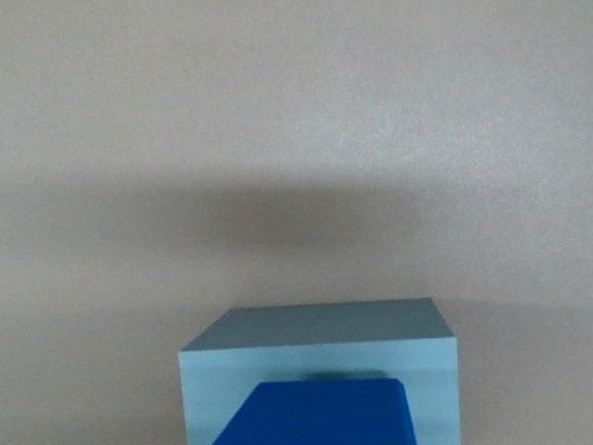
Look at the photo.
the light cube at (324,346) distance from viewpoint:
21.0 cm
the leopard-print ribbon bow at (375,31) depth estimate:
Not found
